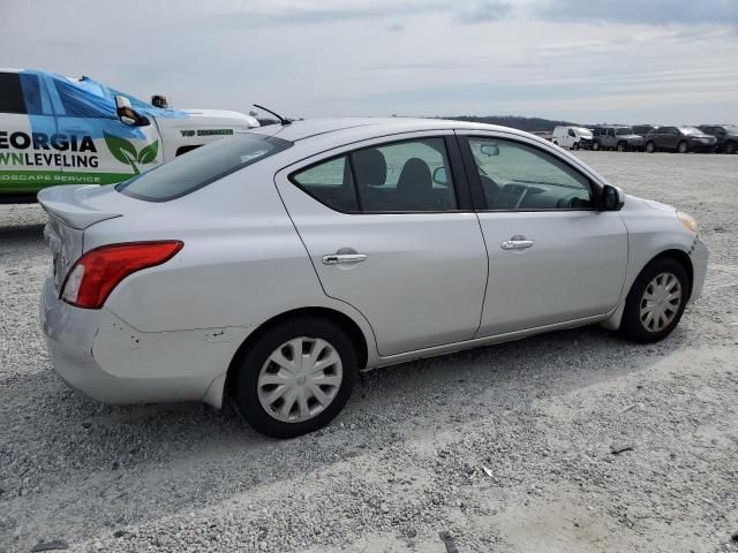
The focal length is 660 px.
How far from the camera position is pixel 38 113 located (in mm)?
7730

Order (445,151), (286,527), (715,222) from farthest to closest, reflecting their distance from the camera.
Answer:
(715,222) → (445,151) → (286,527)

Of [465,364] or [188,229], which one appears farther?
[465,364]

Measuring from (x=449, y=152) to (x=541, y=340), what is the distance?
1764 millimetres

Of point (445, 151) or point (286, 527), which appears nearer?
point (286, 527)

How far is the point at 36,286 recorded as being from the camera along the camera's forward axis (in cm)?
597

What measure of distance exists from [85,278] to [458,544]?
1.92 meters

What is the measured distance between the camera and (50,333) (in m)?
3.06

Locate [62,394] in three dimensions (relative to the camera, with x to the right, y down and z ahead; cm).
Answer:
(-179, 69, 382)

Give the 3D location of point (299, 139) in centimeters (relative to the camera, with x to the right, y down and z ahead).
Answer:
(-37, -73, 348)

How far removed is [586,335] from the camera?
4871 mm

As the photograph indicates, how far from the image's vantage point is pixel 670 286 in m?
4.63

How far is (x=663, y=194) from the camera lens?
13539 millimetres

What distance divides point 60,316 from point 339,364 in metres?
1.34

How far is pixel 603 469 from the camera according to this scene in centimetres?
312

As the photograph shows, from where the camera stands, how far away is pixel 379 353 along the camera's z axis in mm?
3539

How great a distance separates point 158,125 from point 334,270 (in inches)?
248

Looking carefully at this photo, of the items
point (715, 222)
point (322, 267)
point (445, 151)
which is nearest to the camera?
point (322, 267)

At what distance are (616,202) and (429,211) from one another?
54.3 inches

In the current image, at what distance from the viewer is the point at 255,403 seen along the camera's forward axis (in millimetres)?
3188

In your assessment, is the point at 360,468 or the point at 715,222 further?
the point at 715,222

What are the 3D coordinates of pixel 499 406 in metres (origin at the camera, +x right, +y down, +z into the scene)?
(0.75, 0.75, 3.77)

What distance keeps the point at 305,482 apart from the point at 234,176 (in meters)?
1.49
